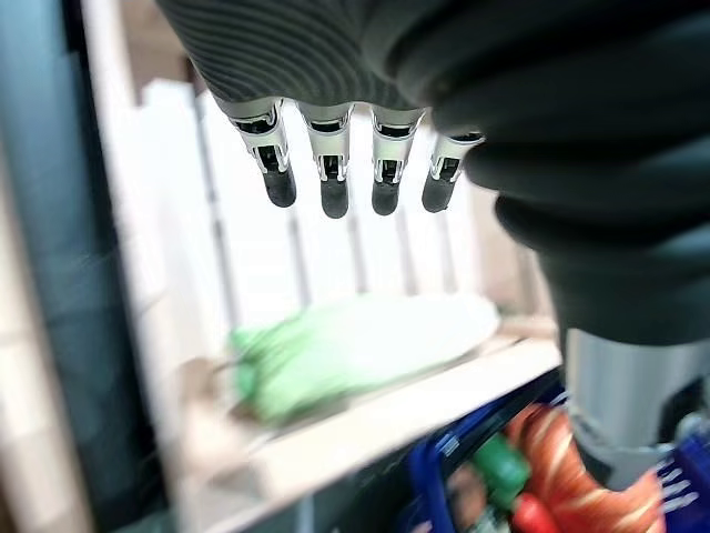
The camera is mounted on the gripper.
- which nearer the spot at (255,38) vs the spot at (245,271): the spot at (255,38)
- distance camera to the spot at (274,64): 7.4 centimetres
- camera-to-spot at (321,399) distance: 27.6 centimetres
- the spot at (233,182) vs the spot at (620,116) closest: the spot at (620,116)
